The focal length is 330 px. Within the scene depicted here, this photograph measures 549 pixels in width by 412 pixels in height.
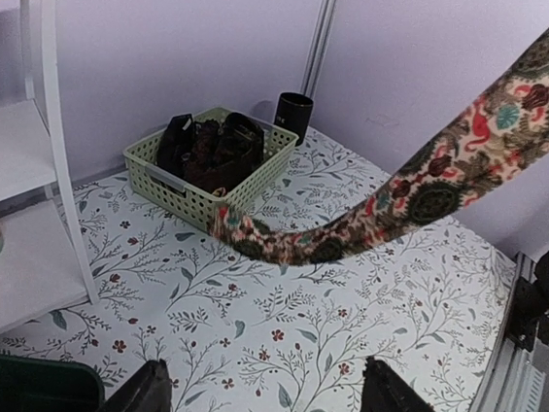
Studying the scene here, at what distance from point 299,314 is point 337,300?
0.217 ft

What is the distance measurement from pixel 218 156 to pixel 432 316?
45.4cm

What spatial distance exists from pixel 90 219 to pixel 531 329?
2.652ft

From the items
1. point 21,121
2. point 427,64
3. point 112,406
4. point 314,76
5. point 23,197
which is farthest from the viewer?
point 314,76

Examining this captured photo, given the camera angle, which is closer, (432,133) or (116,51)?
(116,51)

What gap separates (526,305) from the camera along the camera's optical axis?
1.582 feet

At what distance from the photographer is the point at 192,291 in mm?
426

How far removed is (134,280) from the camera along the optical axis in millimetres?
416

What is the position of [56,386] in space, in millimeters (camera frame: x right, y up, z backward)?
(-217, -181, -248)

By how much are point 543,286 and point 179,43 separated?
0.808 m

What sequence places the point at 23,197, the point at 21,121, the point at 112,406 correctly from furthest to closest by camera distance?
1. the point at 23,197
2. the point at 21,121
3. the point at 112,406

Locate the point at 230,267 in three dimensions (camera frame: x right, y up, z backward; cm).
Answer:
(-6.3, -9.0, -47.2)

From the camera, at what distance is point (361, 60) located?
2.641ft

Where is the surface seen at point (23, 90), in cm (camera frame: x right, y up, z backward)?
(-39.2, 18.3, -39.6)

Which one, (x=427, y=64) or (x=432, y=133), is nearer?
(x=427, y=64)

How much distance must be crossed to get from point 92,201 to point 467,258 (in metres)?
0.729

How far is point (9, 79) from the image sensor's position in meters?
0.367

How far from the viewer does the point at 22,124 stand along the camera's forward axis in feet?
0.958

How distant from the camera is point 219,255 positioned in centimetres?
48.6

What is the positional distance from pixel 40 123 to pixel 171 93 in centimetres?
35.8

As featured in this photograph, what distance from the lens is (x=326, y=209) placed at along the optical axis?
63.1cm

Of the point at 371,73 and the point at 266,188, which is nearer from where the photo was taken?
the point at 266,188

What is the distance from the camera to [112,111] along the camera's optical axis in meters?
0.546
